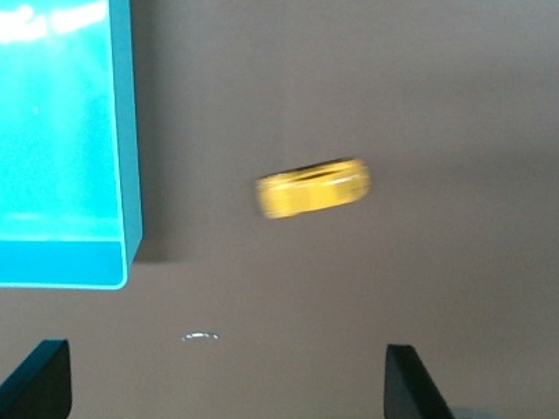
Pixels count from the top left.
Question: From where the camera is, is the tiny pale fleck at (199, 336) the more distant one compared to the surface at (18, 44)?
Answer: yes

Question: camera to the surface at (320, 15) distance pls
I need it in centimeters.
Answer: Estimated at 53.9 cm.

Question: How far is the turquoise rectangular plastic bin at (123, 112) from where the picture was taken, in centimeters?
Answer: About 52.1 cm.

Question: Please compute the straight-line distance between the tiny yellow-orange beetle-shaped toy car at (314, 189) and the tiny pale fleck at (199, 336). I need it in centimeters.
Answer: Roughly 23.2 cm.

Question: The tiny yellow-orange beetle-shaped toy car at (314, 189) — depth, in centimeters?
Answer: Somewhere near 59.0 cm.

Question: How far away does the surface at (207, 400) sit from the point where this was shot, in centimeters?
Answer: It's about 68.4 cm away.

